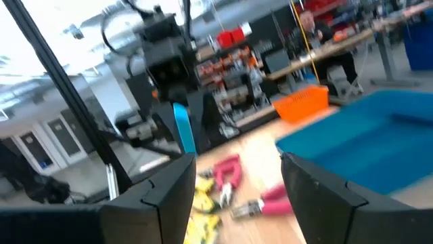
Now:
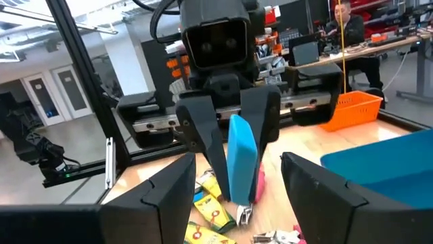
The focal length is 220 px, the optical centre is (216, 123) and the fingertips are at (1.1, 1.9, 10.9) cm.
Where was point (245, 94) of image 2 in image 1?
[190, 97]
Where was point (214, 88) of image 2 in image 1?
[173, 98]
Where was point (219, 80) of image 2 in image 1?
[174, 92]
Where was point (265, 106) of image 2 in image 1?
[202, 100]
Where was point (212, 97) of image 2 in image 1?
[170, 102]
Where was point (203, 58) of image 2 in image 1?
[162, 81]
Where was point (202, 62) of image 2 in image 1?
[162, 84]
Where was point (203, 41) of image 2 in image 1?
[159, 71]
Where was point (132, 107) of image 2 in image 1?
[124, 119]
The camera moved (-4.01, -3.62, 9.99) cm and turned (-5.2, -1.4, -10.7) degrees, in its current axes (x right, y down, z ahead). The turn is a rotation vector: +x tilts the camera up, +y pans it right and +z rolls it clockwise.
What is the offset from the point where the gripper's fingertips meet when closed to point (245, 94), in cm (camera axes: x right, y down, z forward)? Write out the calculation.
Match in image 1: (190, 97)
Lens distortion: small
With the camera's turn undone = (190, 97) rotated by (5.2, 1.4, 10.7) degrees = (202, 73)
Parallax in x = 202 - 245 = -43 px
Pixels from centre = 202 - 216 = -14 px
Depth = (focal length × move right - pixels from centre × move ahead) / parallax = (220 × (-4.01) - (-14) × 9.99) / (-43) = (-882.2 - (-139.86)) / (-43) = -742.34 / (-43) = 17.3 cm
Right of the camera = (x - centre x) × depth / focal length = (245 - 216) × 17.3 / 220 = 2.3 cm
Down from the camera = (y - centre y) × depth / focal length = (94 - 123) × 17.3 / 220 = -2.3 cm
Offset = (right, down, depth) - fingertips = (2.3, -2.3, 17.3) - (1.1, 1.9, 10.9) = (1.2, -4.2, 6.4) cm
Between the fingers? no
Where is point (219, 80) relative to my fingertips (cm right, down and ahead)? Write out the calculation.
Match in image 1: (174, 92)
Lens distortion: small
With the camera's turn undone = (174, 92) rotated by (5.2, 1.4, 10.7) degrees = (187, 65)
Parallax in x = 187 - 219 = -32 px
Pixels from centre = 187 - 216 = -29 px
Depth = (focal length × move right - pixels from centre × move ahead) / parallax = (220 × (-4.01) - (-29) × 9.99) / (-32) = (-882.2 - (-289.71)) / (-32) = -592.49 / (-32) = 18.5 cm
Right of the camera = (x - centre x) × depth / focal length = (219 - 216) × 18.5 / 220 = 0.3 cm
Down from the camera = (y - centre y) × depth / focal length = (80 - 123) × 18.5 / 220 = -3.6 cm
Offset = (right, down, depth) - fingertips = (0.3, -3.6, 18.5) - (1.1, 1.9, 10.9) = (-0.8, -5.5, 7.6) cm
Between the fingers? no
